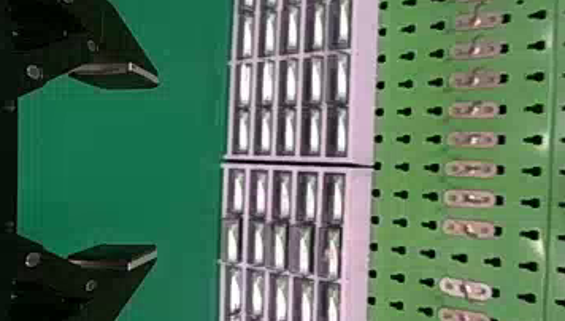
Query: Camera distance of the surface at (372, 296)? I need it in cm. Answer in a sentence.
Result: By my estimate, the surface at (372, 296) is 60.0cm from the camera.
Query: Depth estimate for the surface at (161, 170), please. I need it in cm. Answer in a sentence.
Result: The distance between the camera and the surface at (161, 170) comes out to 46.8cm.
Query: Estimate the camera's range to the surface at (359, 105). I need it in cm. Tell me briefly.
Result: The surface at (359, 105) is at a depth of 51.8cm.
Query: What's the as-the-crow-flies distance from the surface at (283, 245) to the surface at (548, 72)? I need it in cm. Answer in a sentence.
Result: The distance of the surface at (283, 245) from the surface at (548, 72) is about 48.1cm.
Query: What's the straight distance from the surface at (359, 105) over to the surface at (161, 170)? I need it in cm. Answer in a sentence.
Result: distance from the surface at (359, 105) to the surface at (161, 170) is roughly 29.9cm
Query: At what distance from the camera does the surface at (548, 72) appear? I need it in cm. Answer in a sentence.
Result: Seen from the camera, the surface at (548, 72) lies at a depth of 49.6cm.
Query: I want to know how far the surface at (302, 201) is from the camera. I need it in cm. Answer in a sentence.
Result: By my estimate, the surface at (302, 201) is 50.8cm from the camera.
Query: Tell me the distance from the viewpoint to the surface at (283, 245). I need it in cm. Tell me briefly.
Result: From the lens, the surface at (283, 245) is about 50.7cm away.
